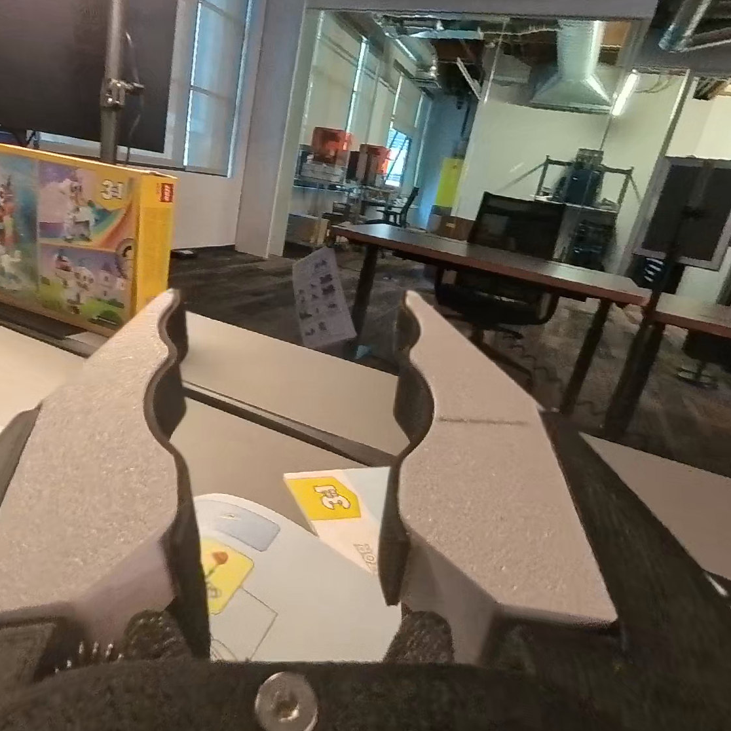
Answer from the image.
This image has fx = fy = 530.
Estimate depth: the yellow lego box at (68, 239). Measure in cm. 41.1 centimetres
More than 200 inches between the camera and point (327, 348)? No
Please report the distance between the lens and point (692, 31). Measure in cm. 469.9 centimetres
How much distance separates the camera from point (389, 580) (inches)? 3.3 inches
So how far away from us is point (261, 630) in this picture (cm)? 18.0 centimetres
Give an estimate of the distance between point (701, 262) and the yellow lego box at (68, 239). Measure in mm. 1816 millimetres
